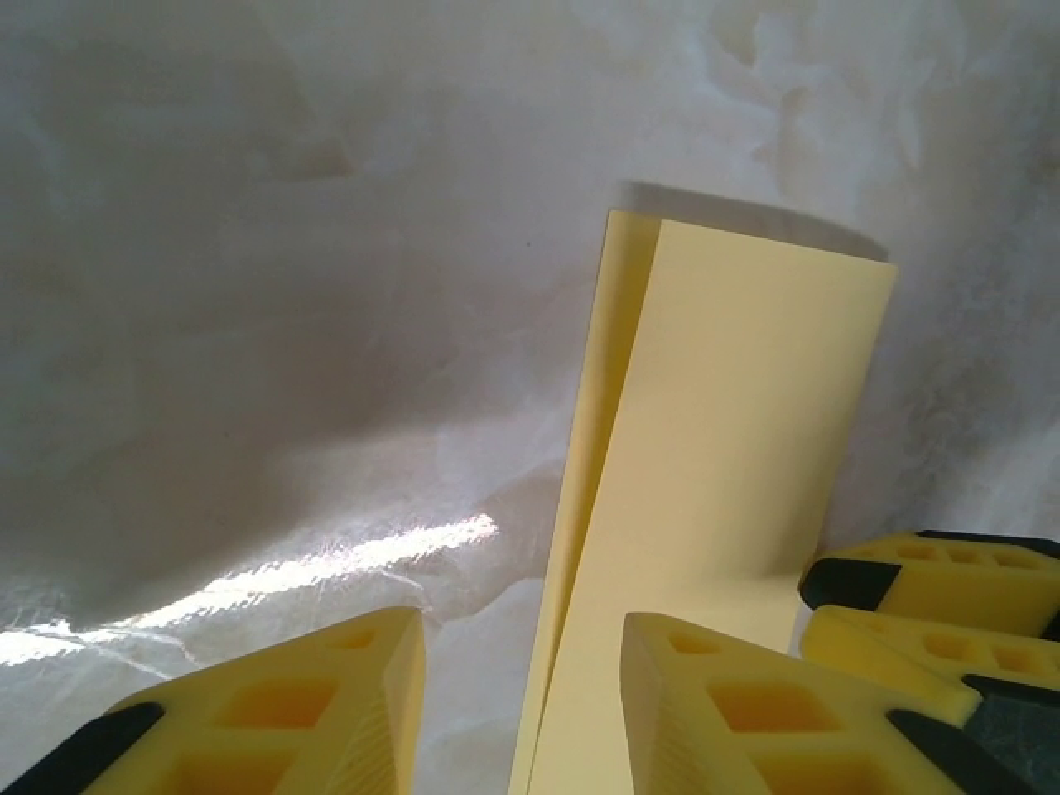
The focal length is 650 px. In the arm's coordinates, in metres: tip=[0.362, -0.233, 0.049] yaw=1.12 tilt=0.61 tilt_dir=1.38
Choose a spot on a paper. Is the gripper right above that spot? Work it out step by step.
Paper: pixel (729, 448)
Going straight down, the gripper lands at: (423, 543)
Offset right in the image ≈ 0.081 m
Offset up in the image ≈ 0.003 m
Image right, in the arm's axes = (cos(yaw), sin(yaw)) = (cos(1.12), sin(1.12)) = (0.436, 0.900)
Image up, in the arm's axes = (-sin(yaw), cos(yaw)) = (-0.900, 0.436)
Move = offset right × image right + offset up × image up = 0.081 × (0.436, 0.900) + 0.003 × (-0.900, 0.436) = (0.033, 0.074) m
Target = tip + move = (0.362, -0.233) + (0.033, 0.074) = (0.395, -0.159) m
Length of the move = √(0.033² + 0.074²) = 0.081 m
Lined up (within 0.02 m)? 0.081 ≥ 0.02, so no
